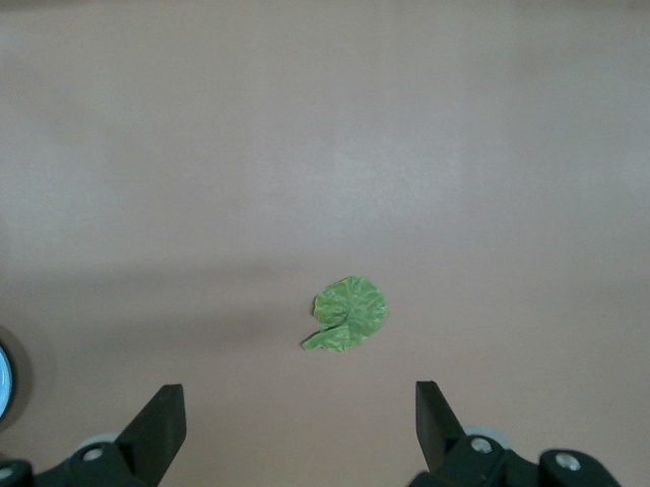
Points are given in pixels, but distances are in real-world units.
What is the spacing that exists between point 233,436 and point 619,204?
72.7cm

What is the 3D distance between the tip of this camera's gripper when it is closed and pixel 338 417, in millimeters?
519

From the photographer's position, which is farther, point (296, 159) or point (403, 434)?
point (403, 434)

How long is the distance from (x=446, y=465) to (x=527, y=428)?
0.68 meters

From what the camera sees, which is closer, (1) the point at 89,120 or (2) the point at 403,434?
(1) the point at 89,120

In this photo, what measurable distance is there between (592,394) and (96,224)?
33.26 inches

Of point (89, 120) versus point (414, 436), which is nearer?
point (89, 120)

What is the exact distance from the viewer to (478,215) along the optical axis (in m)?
0.62

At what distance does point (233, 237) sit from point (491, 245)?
1.332ft

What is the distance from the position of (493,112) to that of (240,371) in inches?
22.38

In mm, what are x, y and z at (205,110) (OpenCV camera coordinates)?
(-182, -202, 586)

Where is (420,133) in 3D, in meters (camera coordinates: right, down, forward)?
(0.145, -0.173, 0.605)

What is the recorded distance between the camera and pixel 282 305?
2.017 ft

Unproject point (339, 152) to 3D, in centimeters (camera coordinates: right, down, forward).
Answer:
(1.9, -14.1, 60.1)

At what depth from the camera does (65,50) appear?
1.868ft

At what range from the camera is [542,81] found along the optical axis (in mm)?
609

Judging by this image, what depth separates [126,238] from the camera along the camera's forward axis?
1.951 ft

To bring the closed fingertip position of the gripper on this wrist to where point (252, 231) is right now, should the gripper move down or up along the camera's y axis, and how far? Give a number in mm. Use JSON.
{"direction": "up", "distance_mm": 80}

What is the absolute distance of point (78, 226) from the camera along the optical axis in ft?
1.93

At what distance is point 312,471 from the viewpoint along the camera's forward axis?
0.64 meters

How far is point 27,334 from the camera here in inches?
23.52

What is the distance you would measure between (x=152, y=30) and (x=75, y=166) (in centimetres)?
23.2

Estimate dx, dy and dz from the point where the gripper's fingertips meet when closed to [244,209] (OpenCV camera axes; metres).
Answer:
(-0.116, -0.114, 0.437)

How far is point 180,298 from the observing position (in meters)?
0.61

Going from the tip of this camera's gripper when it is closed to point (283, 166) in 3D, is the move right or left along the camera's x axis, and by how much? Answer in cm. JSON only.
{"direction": "left", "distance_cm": 5.5}
